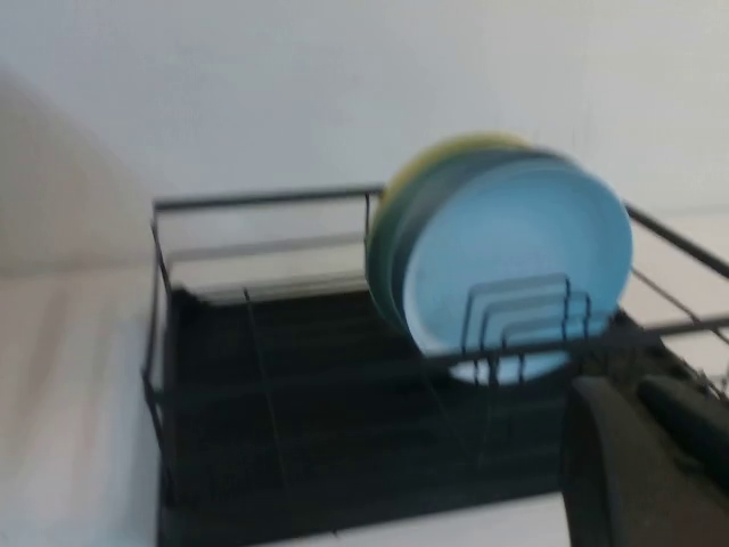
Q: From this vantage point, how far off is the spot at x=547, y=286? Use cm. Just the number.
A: 53.1
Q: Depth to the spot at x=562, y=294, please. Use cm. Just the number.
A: 53.4
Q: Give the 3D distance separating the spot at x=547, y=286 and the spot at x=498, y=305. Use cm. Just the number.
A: 4.1
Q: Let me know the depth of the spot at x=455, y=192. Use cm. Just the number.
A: 47.2
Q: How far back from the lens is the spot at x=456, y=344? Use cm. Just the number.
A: 52.8
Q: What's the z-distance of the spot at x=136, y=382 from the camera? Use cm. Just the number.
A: 57.2
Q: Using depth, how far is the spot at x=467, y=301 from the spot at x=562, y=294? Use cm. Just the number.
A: 7.6
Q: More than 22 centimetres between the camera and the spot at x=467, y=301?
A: Yes.
